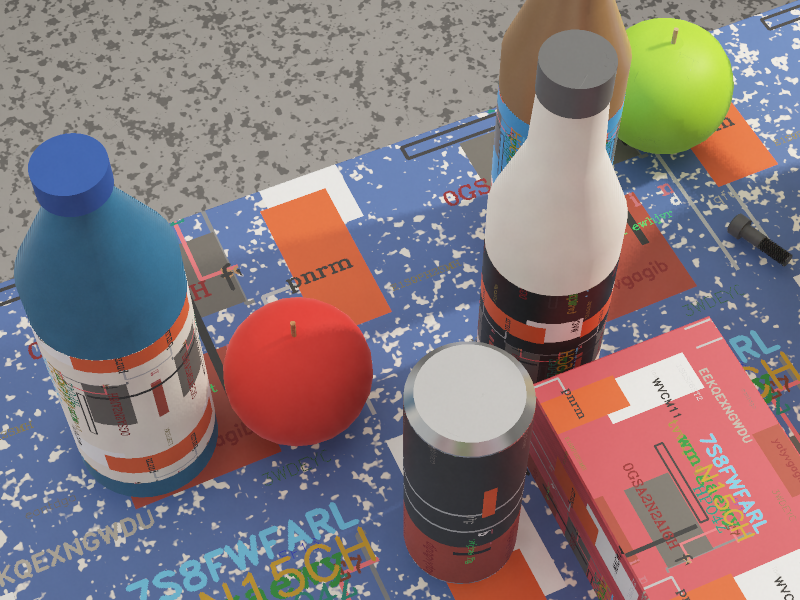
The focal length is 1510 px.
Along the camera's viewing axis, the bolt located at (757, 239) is 79.4cm out.
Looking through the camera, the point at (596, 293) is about 65.7cm away.
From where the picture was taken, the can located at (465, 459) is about 59.0cm away.
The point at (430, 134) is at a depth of 84.6cm.
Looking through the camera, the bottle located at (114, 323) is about 59.9cm away.
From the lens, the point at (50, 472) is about 73.0cm away.
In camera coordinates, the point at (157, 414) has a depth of 66.4cm.
